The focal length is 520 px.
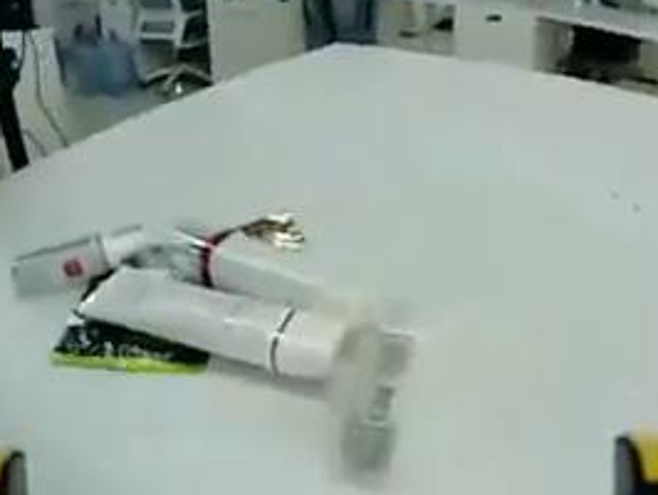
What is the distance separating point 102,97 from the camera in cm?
337.3

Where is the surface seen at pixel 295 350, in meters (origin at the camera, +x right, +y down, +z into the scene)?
(-0.020, 0.061, 0.305)

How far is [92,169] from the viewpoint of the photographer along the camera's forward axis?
594 mm

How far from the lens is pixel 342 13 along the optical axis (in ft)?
7.53

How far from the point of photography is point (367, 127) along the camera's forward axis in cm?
68.9

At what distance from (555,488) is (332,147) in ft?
1.57

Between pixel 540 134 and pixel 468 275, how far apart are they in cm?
37.1

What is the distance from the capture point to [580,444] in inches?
10.25

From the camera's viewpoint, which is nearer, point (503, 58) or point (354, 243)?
point (354, 243)

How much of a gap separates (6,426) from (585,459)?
0.35 m

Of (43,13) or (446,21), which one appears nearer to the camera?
(43,13)

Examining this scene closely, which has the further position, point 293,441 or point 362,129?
point 362,129

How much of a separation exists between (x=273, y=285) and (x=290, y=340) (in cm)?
5.4

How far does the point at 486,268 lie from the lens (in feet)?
1.34

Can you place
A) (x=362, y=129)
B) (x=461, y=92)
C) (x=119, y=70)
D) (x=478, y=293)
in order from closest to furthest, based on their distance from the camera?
(x=478, y=293)
(x=362, y=129)
(x=461, y=92)
(x=119, y=70)

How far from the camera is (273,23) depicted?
105.16 inches

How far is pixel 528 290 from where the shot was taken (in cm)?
38.4

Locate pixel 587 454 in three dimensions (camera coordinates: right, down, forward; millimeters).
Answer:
(147, 120, 254)

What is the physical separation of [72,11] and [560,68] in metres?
3.74

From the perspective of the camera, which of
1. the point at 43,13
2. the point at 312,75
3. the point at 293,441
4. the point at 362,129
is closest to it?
the point at 293,441

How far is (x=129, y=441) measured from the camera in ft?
0.89

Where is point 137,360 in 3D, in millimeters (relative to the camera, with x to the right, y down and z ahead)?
(-127, 76, 323)

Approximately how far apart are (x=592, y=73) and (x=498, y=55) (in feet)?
2.87
